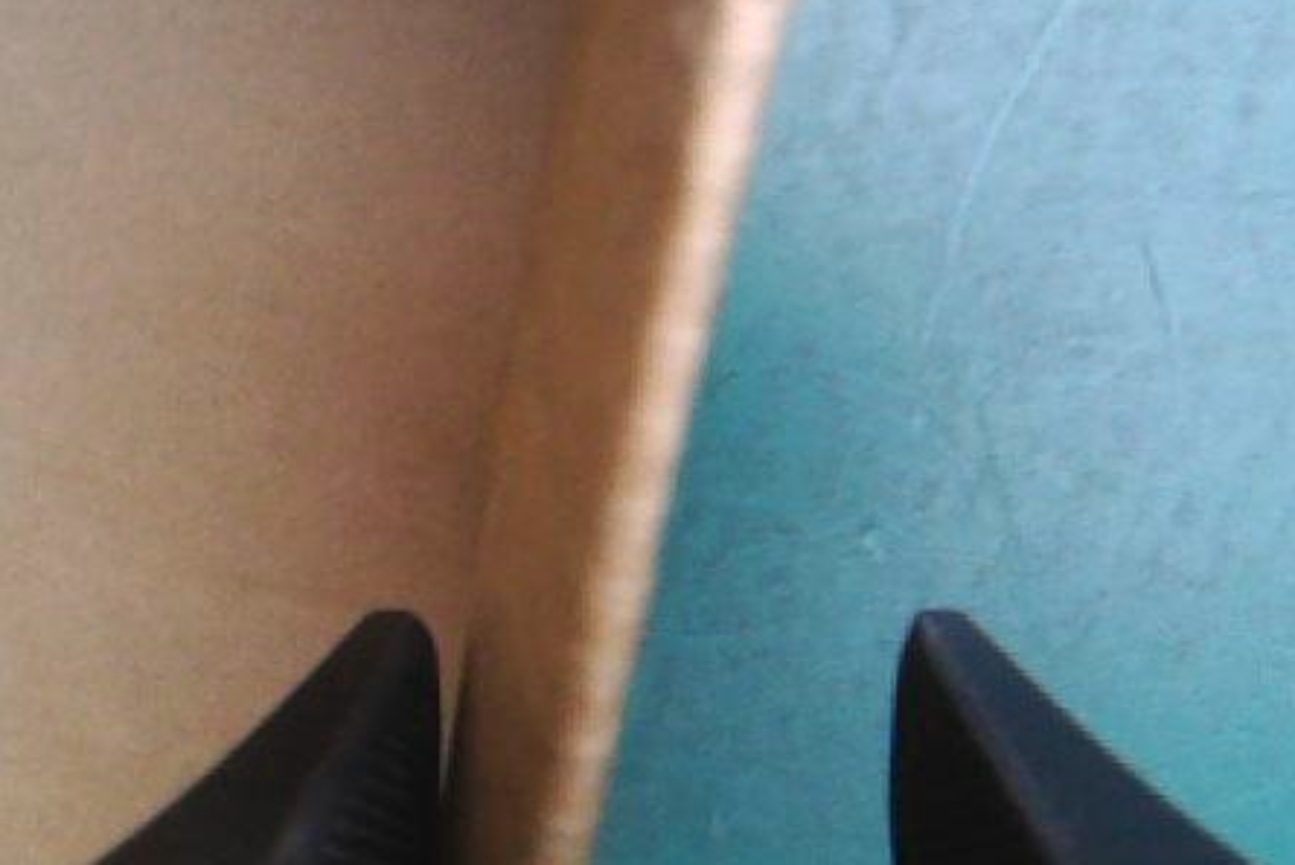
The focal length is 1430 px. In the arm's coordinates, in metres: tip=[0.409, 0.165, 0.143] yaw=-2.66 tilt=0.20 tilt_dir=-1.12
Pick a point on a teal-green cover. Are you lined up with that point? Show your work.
Teal-green cover: at (1148, 339)
Where the gripper would land: (650, 519)
Error right in the picture ≈ 0.061 m
Error up in the picture ≈ 0.024 m
Picture right, in the arm's axes = (cos(yaw), sin(yaw)) = (cos(-2.66), sin(-2.66)) = (-0.886, -0.463)
Picture up, in the arm's axes = (-sin(yaw), cos(yaw)) = (0.463, -0.886)
Move = error right × picture right + error up × picture up = 0.061 × (-0.886, -0.463) + 0.024 × (0.463, -0.886) = (-0.043, -0.050) m
Target = tip + move = (0.409, 0.165) + (-0.043, -0.050) = (0.366, 0.115) m
Length of the move = √((-0.043)² + (-0.050)²) = 0.066 m
Lined up (within 0.02 m)? 0.066 ≥ 0.02, so no
